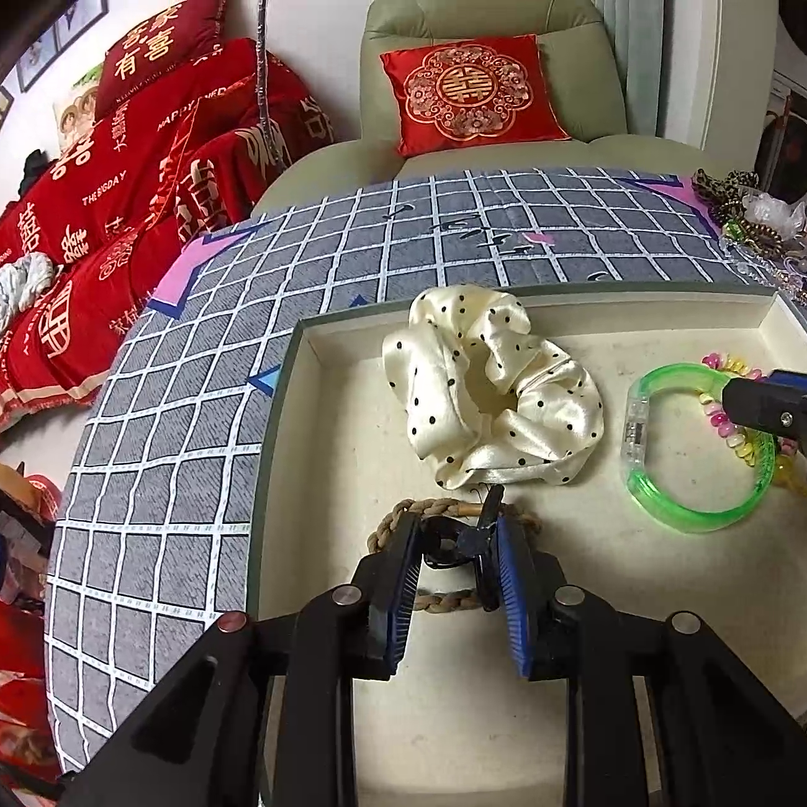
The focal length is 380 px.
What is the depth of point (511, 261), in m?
0.247
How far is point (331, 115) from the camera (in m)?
1.073
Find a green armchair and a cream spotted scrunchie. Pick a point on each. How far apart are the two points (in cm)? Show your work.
Green armchair: at (596, 118), depth: about 77.4 cm
Cream spotted scrunchie: at (499, 407), depth: about 14.9 cm
Offset across the image: about 93.3 cm
Depth offset = 77.4 - 14.9 = 62.5 cm
Total distance = sqrt(offset across the image^2 + depth offset^2) = sqrt(93.3^2 + 62.5^2) = 112.3 cm
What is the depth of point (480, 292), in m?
0.158
